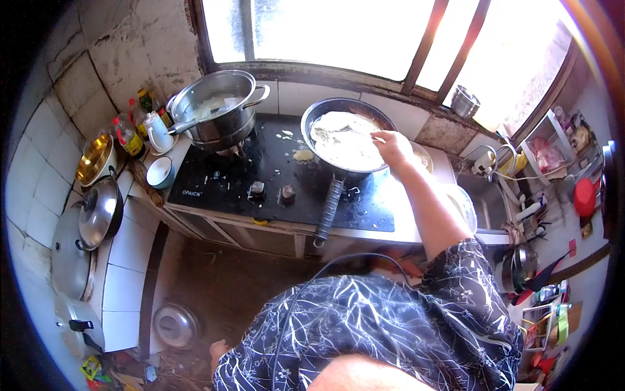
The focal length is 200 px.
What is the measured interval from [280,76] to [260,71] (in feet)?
0.266

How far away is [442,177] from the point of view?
77.2 cm

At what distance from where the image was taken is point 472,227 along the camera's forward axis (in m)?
0.604

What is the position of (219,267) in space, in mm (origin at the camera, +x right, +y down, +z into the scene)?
(-621, 496, 1183)

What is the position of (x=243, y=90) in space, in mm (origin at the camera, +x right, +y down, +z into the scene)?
(-201, -303, 513)

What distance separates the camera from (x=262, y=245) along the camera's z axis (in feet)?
3.596

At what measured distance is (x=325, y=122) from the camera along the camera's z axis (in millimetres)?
609

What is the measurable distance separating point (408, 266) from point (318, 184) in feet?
2.107

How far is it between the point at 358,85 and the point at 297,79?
0.797ft

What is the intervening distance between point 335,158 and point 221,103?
40.9 centimetres

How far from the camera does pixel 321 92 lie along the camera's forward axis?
741 mm

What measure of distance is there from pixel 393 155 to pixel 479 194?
1061 mm

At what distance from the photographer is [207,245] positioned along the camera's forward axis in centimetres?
113.4

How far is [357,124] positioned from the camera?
2.022 ft

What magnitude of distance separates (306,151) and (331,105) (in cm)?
18.3

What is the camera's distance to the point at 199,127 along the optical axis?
48.1cm

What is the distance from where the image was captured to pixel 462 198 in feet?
2.310

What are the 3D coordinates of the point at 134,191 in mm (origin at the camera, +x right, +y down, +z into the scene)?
(-830, -11, 665)
